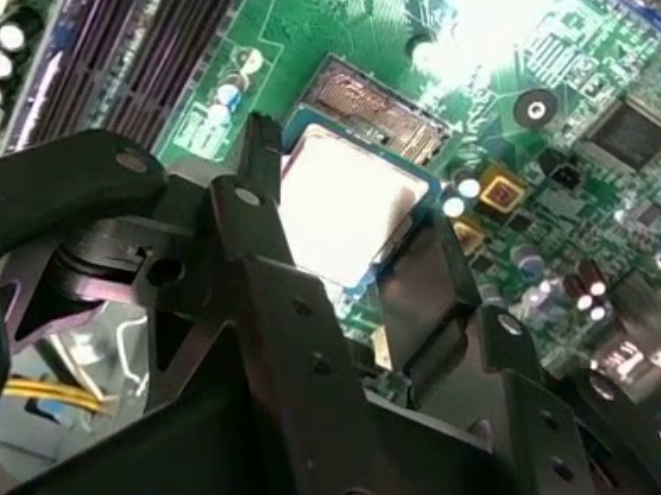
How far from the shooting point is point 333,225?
155 millimetres

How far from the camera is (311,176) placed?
14.7 cm

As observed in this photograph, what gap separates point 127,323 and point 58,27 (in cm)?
11.8

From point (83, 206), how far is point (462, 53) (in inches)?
4.80

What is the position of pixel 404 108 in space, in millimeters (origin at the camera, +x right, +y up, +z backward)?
(21, 39, -188)

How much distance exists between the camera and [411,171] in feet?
0.491

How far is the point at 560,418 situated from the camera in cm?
10.0

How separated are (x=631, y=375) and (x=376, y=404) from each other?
0.181m

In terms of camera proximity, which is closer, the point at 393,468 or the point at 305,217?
the point at 393,468

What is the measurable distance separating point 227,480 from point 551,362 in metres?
0.203

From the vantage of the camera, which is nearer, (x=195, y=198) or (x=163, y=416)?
(x=163, y=416)

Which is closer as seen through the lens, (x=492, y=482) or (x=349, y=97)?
(x=492, y=482)

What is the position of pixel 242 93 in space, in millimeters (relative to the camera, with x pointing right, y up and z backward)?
(-24, 43, -184)

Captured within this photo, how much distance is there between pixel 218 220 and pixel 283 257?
1.3 centimetres

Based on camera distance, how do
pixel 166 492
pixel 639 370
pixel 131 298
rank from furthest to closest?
pixel 639 370 > pixel 131 298 > pixel 166 492

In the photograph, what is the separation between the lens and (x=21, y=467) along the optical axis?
282 millimetres

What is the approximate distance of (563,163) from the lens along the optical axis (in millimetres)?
201

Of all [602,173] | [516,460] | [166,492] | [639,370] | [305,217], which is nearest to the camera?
[166,492]

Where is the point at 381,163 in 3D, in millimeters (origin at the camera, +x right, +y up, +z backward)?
(11, 19, -147)

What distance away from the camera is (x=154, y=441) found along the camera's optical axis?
69 millimetres

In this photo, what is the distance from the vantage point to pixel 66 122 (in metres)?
0.180

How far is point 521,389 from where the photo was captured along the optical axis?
4.05 inches

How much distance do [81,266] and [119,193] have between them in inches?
0.56
